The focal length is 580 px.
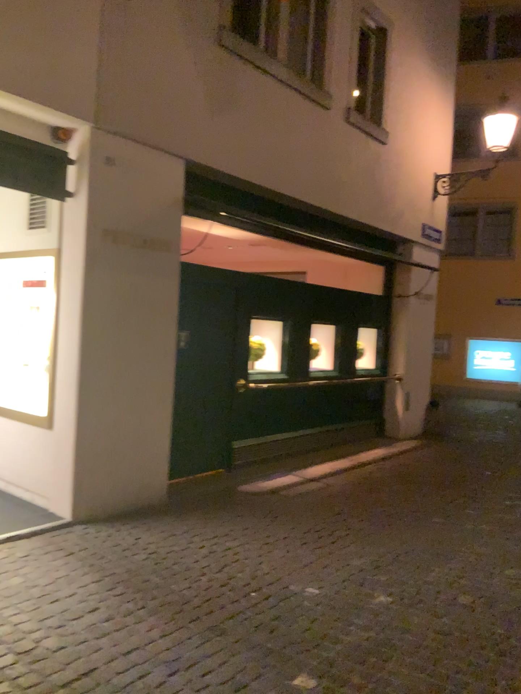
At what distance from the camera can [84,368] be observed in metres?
4.58

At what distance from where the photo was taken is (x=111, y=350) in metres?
4.73

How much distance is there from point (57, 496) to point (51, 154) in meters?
2.65

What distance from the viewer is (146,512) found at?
4855 mm

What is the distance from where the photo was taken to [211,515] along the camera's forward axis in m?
4.90

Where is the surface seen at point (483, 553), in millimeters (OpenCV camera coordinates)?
(1646, 1574, 4277)

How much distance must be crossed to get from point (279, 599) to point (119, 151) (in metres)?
3.52

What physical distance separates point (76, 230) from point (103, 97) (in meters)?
1.05

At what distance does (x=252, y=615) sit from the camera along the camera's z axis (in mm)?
3297

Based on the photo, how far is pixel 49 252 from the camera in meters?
4.66

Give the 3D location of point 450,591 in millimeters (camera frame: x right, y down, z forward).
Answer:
(1203, 1586, 3658)

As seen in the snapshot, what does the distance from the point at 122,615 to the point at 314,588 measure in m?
1.19

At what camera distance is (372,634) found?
3.11m

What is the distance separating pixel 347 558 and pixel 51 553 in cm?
205

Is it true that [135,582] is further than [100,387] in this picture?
No

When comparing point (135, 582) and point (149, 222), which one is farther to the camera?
point (149, 222)

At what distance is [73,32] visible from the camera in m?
4.24

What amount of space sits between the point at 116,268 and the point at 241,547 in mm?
2397

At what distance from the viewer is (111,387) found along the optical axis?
15.6 ft

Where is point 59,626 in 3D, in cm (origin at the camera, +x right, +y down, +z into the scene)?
(-105, 151, 306)
